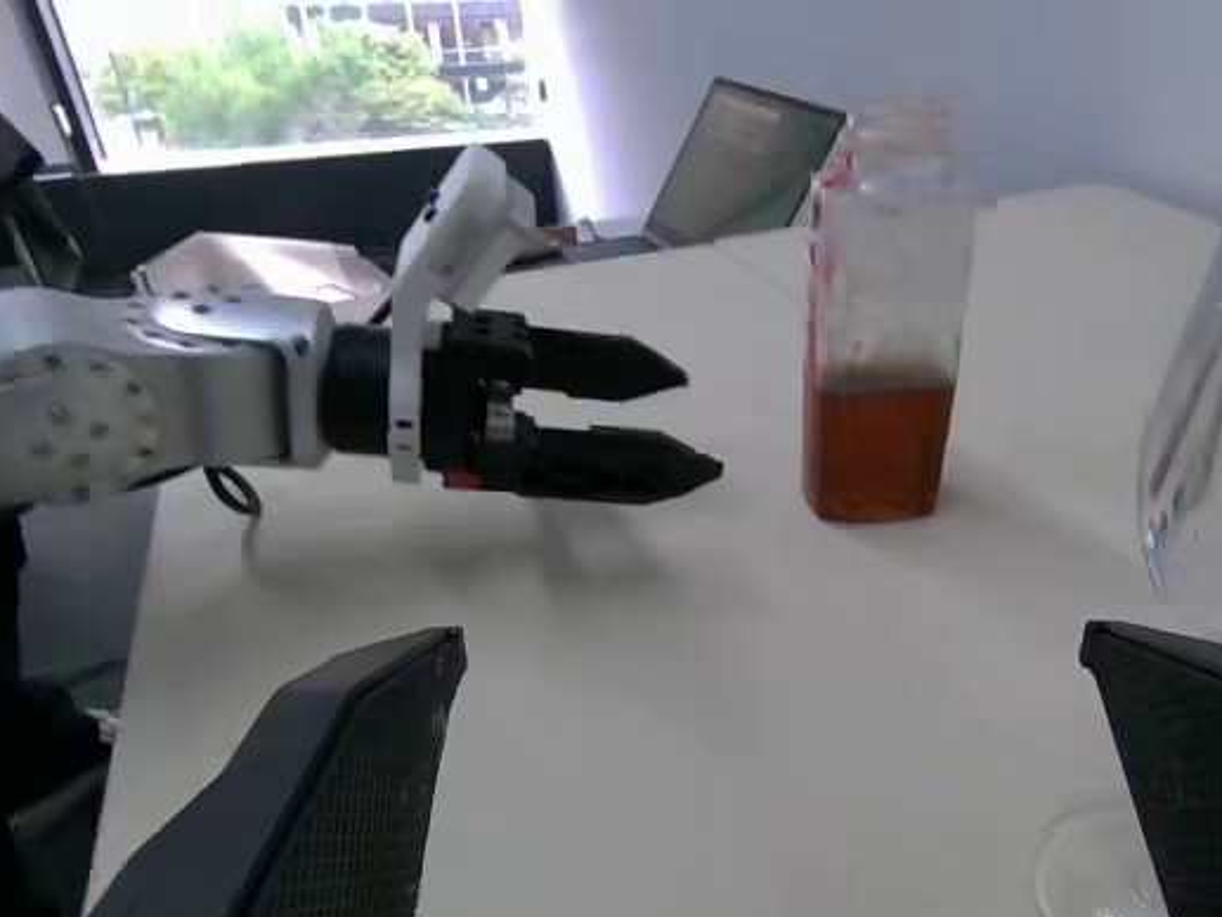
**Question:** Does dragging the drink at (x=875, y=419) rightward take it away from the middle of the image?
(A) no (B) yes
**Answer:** B

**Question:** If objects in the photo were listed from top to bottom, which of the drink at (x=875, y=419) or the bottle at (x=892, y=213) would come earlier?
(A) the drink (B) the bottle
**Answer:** B

